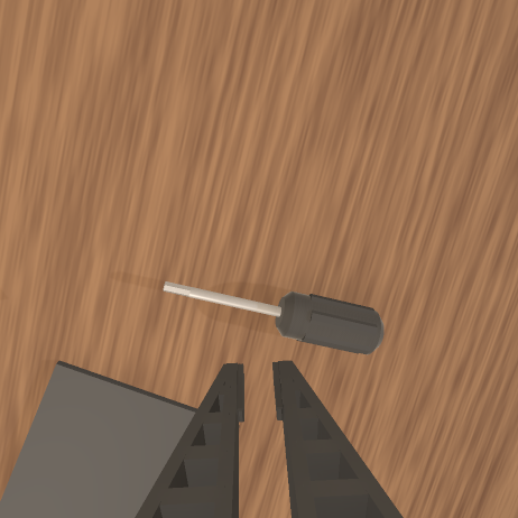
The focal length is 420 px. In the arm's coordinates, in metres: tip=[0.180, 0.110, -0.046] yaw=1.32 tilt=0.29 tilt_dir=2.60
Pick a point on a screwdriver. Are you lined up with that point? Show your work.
Screwdriver: pixel (308, 317)
Spot straight below the gripper: (244, 310)
Offset right in the image ≈ 0.023 m
Offset up in the image ≈ 0.002 m
Image right, in the arm's axes = (cos(yaw), sin(yaw)) = (cos(1.32), sin(1.32)) = (0.248, 0.969)
Image up, in the arm's axes = (-sin(yaw), cos(yaw)) = (-0.969, 0.248)
Move = offset right × image right + offset up × image up = 0.023 × (0.248, 0.969) + 0.002 × (-0.969, 0.248) = (0.004, 0.023) m
Target = tip + move = (0.180, 0.110) + (0.004, 0.023) = (0.184, 0.133) m
Distance to move = √(0.004² + 0.023²) = 0.023 m
Lined up (within 0.02 m)? 0.023 ≥ 0.02, so no
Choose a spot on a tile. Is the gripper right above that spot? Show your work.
Tile: pixel (92, 449)
Spot straight below the gripper: (244, 310)
Offset right in the image ≈ -0.067 m
Offset up in the image ≈ -0.054 m
Image right, in the arm's axes = (cos(yaw), sin(yaw)) = (cos(1.32), sin(1.32)) = (0.248, 0.969)
Image up, in the arm's axes = (-sin(yaw), cos(yaw)) = (-0.969, 0.248)
Move = offset right × image right + offset up × image up = -0.067 × (0.248, 0.969) + (-0.054) × (-0.969, 0.248) = (0.036, -0.078) m
Target = tip + move = (0.180, 0.110) + (0.036, -0.078) = (0.216, 0.032) m
Distance to move = √(0.036² + (-0.078)²) = 0.086 m
Lined up (within 0.02 m)? 0.086 ≥ 0.02, so no
